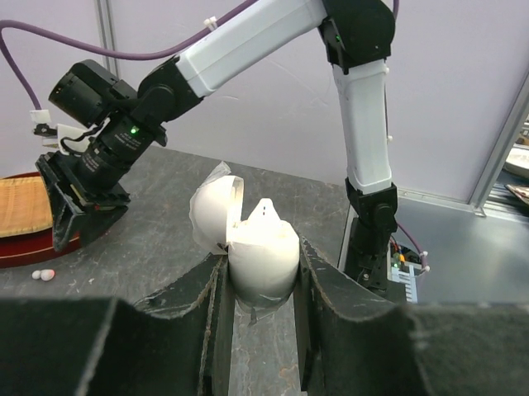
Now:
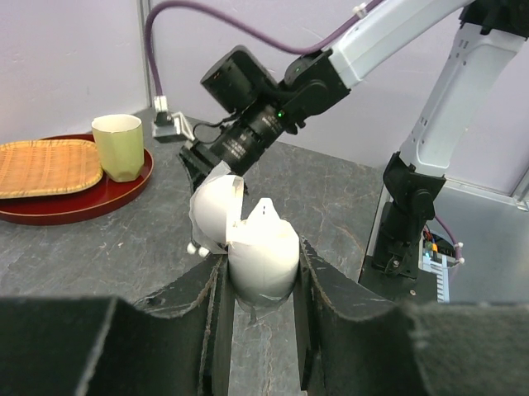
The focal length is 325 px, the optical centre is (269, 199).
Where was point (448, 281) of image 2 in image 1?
[416, 290]
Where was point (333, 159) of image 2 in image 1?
[301, 180]
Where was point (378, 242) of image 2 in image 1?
[349, 258]
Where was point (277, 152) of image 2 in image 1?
[247, 176]
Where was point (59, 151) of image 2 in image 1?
[23, 189]
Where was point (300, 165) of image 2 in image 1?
[270, 187]
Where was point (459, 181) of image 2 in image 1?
[420, 192]
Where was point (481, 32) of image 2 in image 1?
moved
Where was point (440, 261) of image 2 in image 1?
[407, 271]
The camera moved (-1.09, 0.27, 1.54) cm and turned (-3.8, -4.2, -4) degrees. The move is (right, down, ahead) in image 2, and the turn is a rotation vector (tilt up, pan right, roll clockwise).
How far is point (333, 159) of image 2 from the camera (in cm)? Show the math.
Same point in image 1: (301, 180)
Lens distortion: small
Corrected for the turn = (301, 180) rotated by (3.8, 4.2, 4) degrees = (328, 161)
Parallax in x = 328 - 333 = -5 px, too small to triangulate
Depth by eye ≈ 81.1 cm
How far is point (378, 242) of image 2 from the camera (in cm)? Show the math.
Same point in image 1: (349, 258)
Lens distortion: small
Corrected for the turn = (349, 258) rotated by (3.8, 4.2, 4) degrees = (370, 243)
Parallax in x = 370 - 378 = -8 px, too small to triangulate
Depth by eye ≈ 54.0 cm
